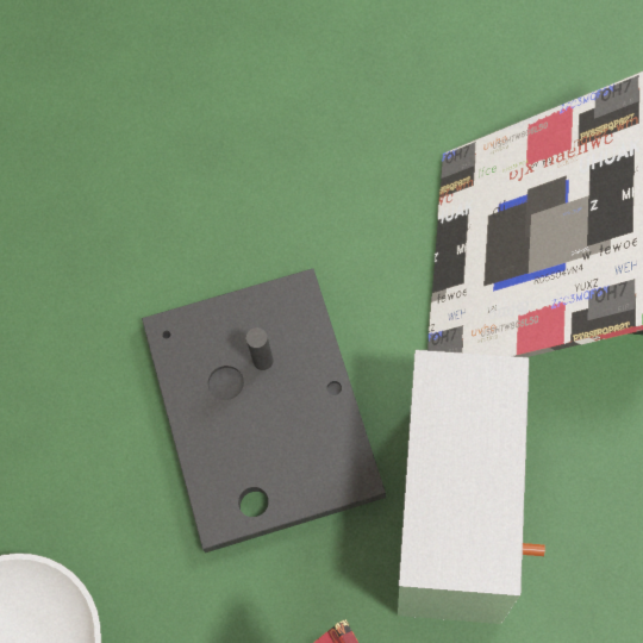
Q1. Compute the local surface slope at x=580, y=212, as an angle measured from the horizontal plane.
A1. 47 deg

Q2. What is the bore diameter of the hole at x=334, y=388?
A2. 9 millimetres

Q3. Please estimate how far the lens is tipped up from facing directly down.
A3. 21 deg

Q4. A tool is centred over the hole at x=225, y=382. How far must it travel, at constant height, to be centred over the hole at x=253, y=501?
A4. 75 millimetres

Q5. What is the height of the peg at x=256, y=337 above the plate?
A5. 41 millimetres

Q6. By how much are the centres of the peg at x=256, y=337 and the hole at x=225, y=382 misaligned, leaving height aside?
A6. 26 millimetres

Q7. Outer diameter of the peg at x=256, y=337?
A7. 12 millimetres

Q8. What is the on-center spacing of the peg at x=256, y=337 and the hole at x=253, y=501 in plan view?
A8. 87 millimetres

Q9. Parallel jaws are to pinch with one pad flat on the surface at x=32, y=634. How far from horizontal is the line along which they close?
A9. 90 deg

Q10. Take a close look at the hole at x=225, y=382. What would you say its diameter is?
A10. 22 millimetres

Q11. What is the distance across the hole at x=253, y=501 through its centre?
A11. 18 millimetres

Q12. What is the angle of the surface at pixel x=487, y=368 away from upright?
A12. 90 deg

